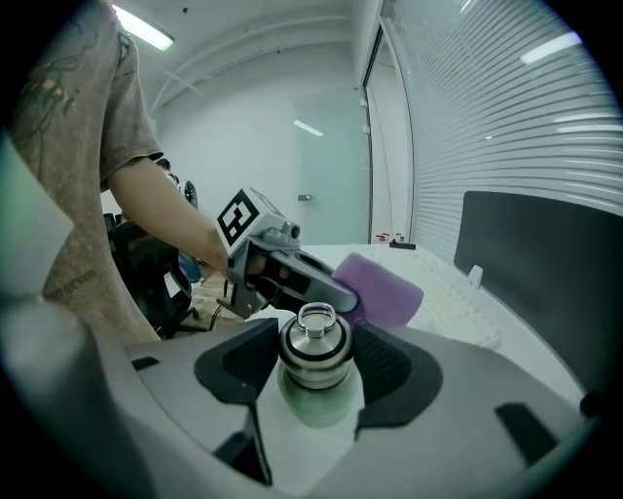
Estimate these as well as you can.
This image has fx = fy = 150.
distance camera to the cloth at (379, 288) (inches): 5.8
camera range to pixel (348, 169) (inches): 62.5
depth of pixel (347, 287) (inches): 6.0
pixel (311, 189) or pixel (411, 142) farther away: pixel (311, 189)
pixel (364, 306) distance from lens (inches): 5.8
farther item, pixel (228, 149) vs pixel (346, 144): pixel (228, 149)
